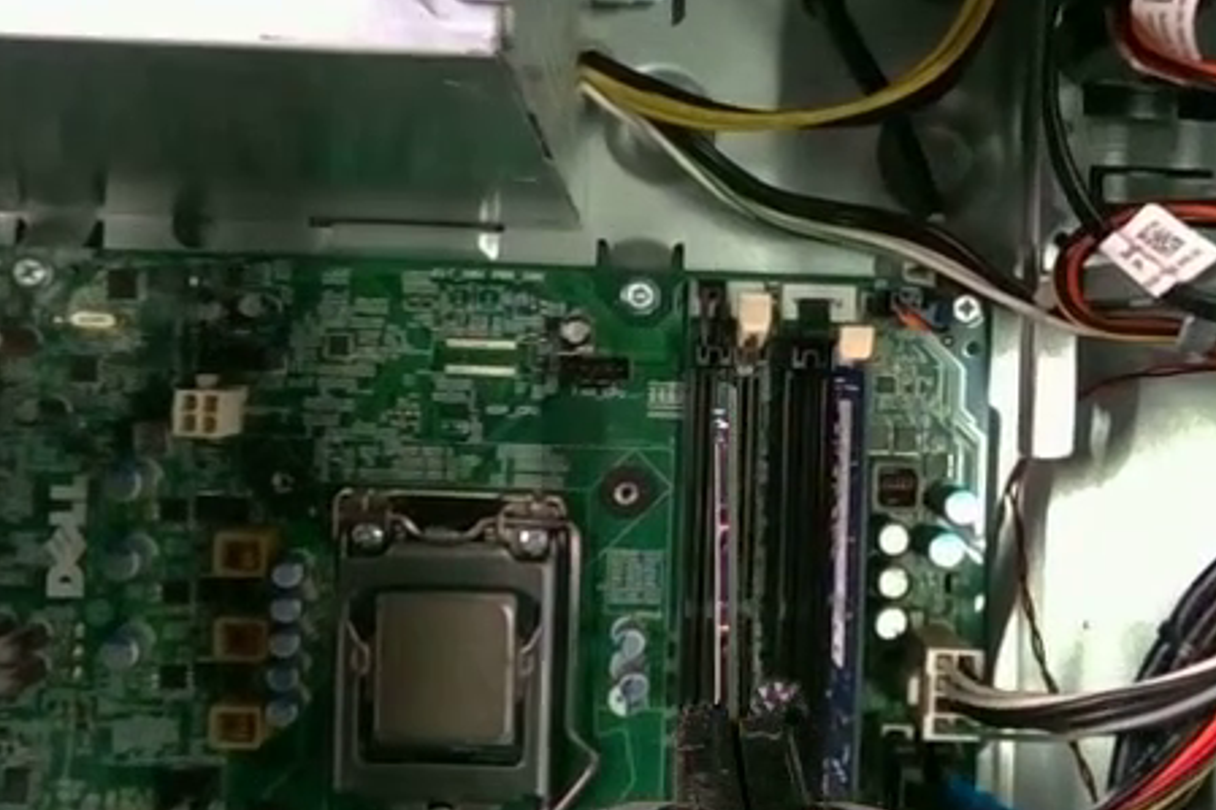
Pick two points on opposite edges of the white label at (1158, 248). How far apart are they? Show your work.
Physical size ≈ 1.3 cm
Opposite edges: (1130, 223), (1193, 279)
Apparent size = √((1193 − 1130)² + (279 − 223)²) = 84 px
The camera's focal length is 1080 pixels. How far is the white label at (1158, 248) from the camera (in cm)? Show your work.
Depth = focal length × physical size / apparent size = 1080 × 1.3 / 84 = 16.7 cm
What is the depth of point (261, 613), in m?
0.231
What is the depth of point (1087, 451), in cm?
25.6
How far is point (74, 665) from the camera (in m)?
0.232
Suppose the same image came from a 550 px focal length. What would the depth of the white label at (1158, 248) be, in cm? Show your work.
Depth = focal length × physical size / apparent size = 550 × 1.3 / 84 = 8.5 cm
